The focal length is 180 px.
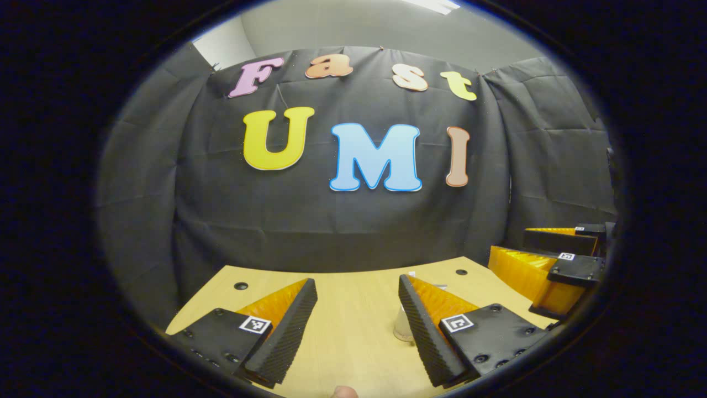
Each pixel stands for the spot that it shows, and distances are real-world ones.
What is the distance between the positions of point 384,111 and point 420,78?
318 mm

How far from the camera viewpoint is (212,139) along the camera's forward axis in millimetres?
522

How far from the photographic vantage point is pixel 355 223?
2.228ft

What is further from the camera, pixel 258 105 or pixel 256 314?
pixel 258 105

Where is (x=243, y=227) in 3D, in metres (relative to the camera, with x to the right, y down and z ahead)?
(-0.452, 0.107, 0.610)

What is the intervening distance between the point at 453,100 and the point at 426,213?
25.60 inches

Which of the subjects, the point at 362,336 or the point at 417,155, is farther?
the point at 417,155

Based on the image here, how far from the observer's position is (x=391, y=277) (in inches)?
26.19

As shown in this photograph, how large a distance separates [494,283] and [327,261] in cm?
67.0

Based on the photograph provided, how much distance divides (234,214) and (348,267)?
0.53 meters

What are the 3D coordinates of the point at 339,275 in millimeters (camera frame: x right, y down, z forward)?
(-66, 339, 684)

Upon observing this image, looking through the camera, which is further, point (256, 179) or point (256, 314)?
point (256, 179)

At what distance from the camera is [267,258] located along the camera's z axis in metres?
0.64

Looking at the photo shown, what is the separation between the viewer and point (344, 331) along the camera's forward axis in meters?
0.35

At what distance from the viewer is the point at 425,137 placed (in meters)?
0.64

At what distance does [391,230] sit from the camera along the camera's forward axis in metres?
0.71

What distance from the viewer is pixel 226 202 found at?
0.58 m
